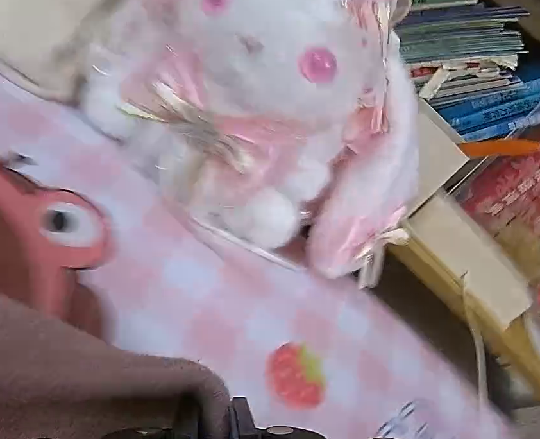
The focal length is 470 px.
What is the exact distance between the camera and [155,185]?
0.898 ft

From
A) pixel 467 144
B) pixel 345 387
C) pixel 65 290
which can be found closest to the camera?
pixel 65 290

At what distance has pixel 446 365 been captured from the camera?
0.345m

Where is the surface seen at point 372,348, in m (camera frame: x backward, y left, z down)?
(-0.299, -0.068, 0.082)

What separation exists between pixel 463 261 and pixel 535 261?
0.082 m

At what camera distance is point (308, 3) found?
0.702 feet

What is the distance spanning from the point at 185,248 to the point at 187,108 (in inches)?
3.00

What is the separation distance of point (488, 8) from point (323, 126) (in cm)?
20.1

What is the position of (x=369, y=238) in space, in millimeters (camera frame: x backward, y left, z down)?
(-278, -59, 10)

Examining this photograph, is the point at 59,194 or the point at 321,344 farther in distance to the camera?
the point at 321,344

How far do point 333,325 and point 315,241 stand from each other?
5.6 cm

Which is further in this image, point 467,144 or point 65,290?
point 467,144

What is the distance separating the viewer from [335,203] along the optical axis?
0.853 feet

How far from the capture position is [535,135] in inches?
12.98

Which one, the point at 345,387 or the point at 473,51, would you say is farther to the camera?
the point at 473,51

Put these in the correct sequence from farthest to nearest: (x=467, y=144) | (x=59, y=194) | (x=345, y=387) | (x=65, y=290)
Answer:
(x=467, y=144) > (x=345, y=387) > (x=59, y=194) > (x=65, y=290)

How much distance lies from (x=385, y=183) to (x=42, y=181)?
7.15 inches

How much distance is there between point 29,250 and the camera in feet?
0.651

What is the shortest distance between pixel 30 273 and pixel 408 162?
0.207 m

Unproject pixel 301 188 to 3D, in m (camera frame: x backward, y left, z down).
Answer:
(-0.263, -0.017, -0.017)

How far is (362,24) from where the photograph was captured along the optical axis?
22.1cm

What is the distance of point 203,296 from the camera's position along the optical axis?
0.799 ft

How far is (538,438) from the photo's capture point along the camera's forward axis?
0.362 meters
